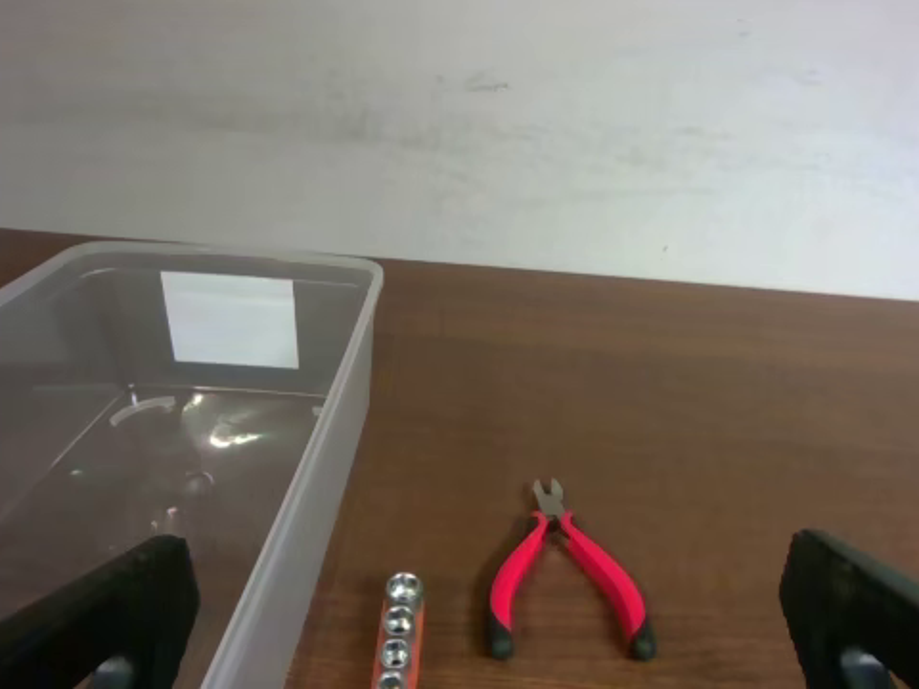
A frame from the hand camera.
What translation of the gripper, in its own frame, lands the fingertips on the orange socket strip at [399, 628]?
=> 1.5 inches left / 5.7 inches down / 4.2 inches forward
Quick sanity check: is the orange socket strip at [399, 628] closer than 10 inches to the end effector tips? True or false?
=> true
